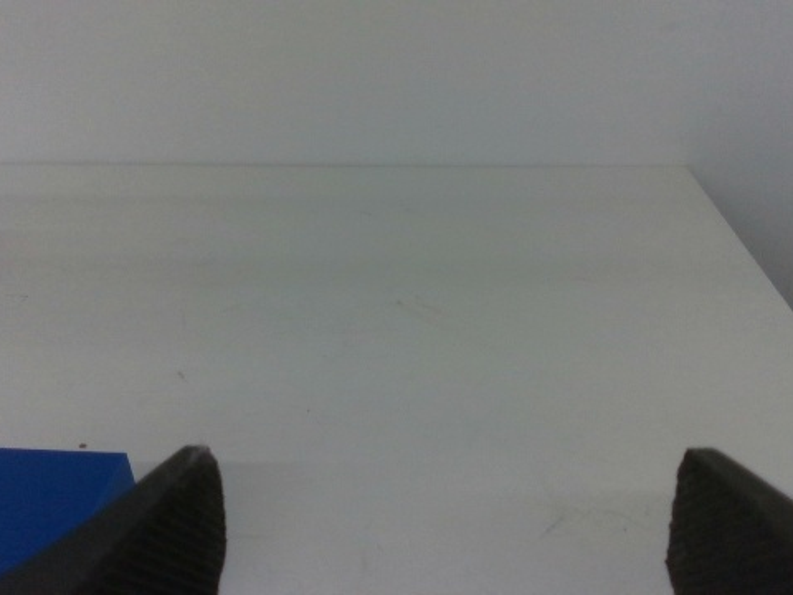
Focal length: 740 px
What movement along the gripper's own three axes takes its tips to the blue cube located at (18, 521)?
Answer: left 13.1 cm / down 7.7 cm / forward 9.8 cm
